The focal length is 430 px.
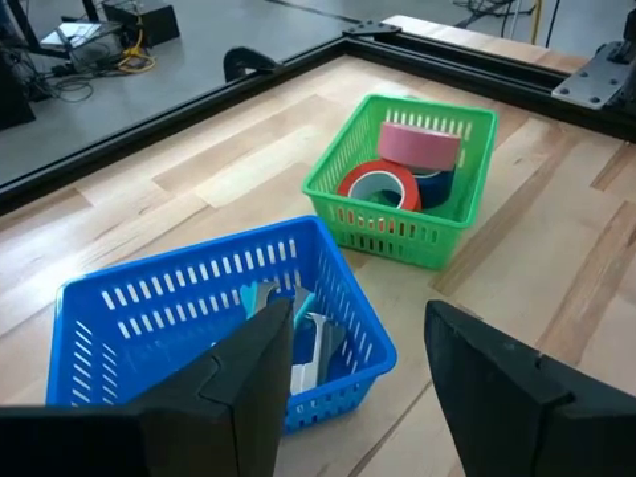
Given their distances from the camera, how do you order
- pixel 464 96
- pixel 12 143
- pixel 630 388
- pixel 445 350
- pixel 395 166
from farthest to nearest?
1. pixel 12 143
2. pixel 464 96
3. pixel 395 166
4. pixel 630 388
5. pixel 445 350

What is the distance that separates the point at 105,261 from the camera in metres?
0.327

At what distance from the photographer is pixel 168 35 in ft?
10.221

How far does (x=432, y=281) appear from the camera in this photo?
297 millimetres

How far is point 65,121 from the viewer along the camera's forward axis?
2303 millimetres

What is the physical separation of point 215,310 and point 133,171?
0.688 feet

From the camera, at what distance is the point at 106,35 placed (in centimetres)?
292.7

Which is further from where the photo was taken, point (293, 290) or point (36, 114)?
point (36, 114)

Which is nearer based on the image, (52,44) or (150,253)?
(150,253)

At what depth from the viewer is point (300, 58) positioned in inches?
21.60

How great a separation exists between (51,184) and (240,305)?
0.243 meters

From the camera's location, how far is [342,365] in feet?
0.812

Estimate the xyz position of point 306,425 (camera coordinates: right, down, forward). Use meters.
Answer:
(-0.006, 0.100, 0.226)

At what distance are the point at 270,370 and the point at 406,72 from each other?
53.8 cm

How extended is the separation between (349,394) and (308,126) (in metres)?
0.320

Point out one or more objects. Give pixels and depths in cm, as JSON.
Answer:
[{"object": "blue tray", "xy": [211, 325], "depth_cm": 27.6}]

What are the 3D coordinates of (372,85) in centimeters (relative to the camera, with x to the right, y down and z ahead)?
(6.7, -18.7, 52.4)

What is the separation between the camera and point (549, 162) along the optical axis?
1.288 feet
